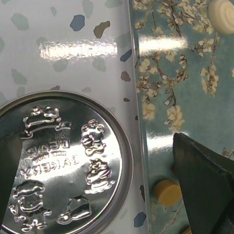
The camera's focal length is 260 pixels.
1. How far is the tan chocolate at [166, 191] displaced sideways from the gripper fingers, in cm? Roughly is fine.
6 to the right
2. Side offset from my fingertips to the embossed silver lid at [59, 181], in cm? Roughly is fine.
4 to the left
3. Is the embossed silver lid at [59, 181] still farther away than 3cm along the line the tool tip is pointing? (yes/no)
No
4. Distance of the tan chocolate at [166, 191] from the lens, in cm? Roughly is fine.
24
